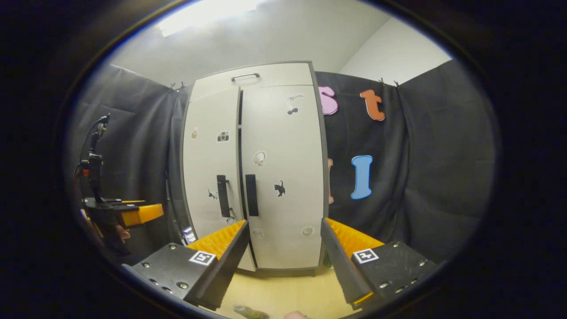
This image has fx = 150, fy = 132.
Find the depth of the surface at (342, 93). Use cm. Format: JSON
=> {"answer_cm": 77.9}
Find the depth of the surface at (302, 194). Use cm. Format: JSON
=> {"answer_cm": 42.7}
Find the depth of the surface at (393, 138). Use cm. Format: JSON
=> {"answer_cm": 76.5}
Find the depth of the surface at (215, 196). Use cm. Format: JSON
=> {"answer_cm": 39.7}
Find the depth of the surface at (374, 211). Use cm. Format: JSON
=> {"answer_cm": 79.7}
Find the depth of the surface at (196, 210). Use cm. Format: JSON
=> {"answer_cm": 41.7}
